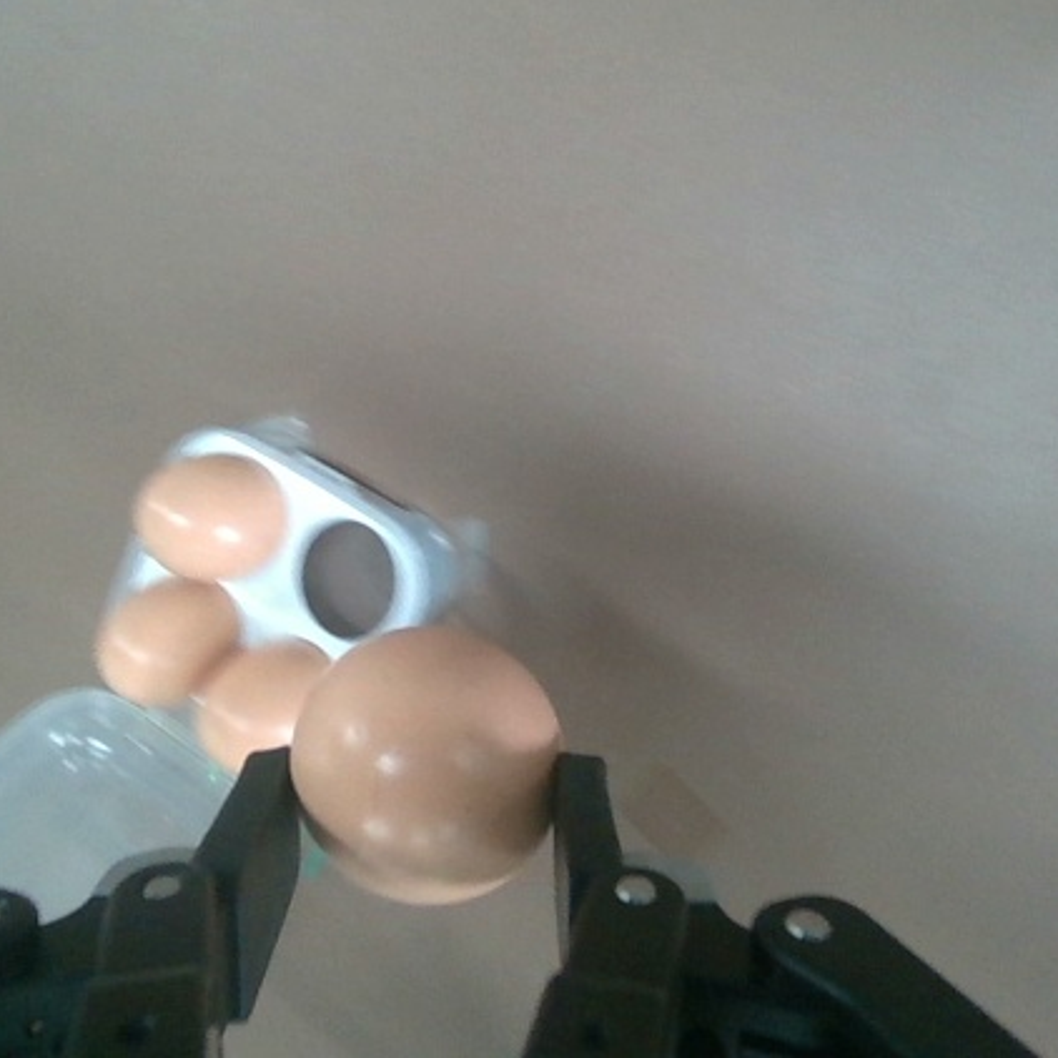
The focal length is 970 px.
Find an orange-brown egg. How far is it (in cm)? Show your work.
Position in the image: (174, 630)
Edges: (115, 688), (218, 585)
Span in pixels = sqrt((218 - 115)^2 + (688 - 585)^2) = 146 px
Actual span ≈ 4.5 cm
Depth = focal length * actual span / span in pixels = 970 * 4.5 / 146 = 29.9 cm
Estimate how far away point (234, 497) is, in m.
0.302
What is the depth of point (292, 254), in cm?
35.0
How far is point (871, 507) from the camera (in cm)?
29.1
